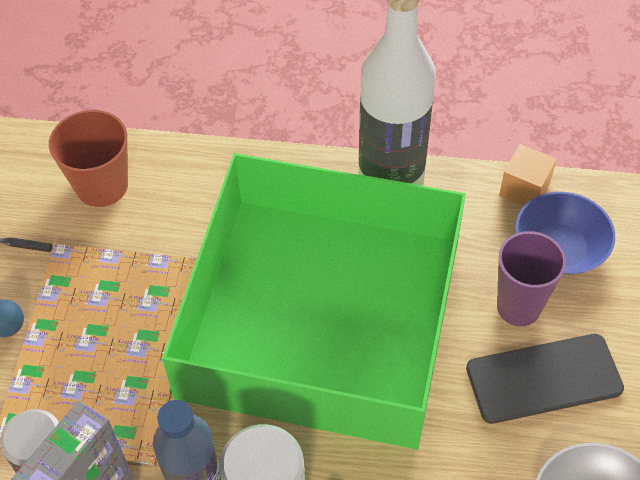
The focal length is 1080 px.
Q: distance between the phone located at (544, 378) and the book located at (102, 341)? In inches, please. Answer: approximately 18.0 in
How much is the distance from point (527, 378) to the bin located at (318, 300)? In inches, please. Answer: approximately 9.2 in
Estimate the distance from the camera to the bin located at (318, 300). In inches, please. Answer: approximately 45.6 in
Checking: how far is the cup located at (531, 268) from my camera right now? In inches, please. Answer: approximately 44.5 in
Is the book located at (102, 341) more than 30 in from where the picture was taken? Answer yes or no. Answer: yes
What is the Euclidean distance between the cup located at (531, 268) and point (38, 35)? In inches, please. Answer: approximately 71.2 in
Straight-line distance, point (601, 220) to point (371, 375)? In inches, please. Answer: approximately 12.3 in
